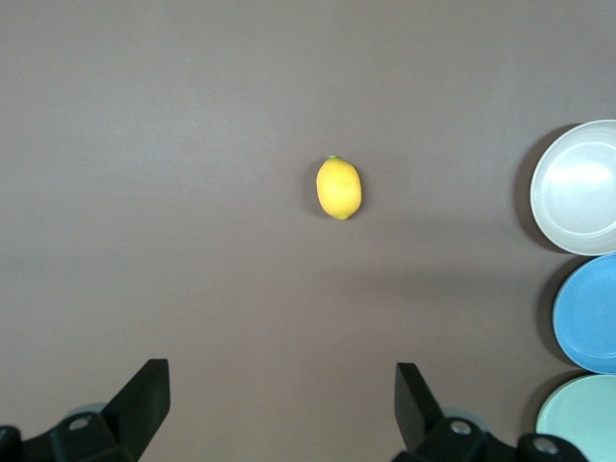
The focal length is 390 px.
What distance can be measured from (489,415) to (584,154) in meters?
0.44

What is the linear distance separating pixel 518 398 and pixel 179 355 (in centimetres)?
56.8

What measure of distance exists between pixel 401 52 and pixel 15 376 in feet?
2.67

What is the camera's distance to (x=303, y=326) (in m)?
0.62

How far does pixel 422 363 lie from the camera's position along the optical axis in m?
0.62

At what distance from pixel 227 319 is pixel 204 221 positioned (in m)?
0.16

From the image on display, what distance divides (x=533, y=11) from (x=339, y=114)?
0.31 metres

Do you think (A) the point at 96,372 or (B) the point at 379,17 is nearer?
(B) the point at 379,17

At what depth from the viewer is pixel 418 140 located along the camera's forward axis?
57.4 centimetres

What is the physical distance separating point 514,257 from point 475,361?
181mm

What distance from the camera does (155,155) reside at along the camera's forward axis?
1.918 feet

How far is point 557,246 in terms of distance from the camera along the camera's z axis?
0.59 metres

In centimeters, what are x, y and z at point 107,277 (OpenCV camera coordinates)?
(-32.4, 7.5, 61.4)

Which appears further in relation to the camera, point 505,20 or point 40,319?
point 40,319

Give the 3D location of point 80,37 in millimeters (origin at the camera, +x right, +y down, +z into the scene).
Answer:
(-334, -285, 562)

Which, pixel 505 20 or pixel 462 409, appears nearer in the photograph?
pixel 505 20

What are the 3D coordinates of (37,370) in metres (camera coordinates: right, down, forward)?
(-0.460, 0.237, 0.640)

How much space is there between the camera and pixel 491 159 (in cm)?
57.6

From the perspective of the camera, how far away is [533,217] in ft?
1.93

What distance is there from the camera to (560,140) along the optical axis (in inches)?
21.62

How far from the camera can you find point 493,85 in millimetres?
561
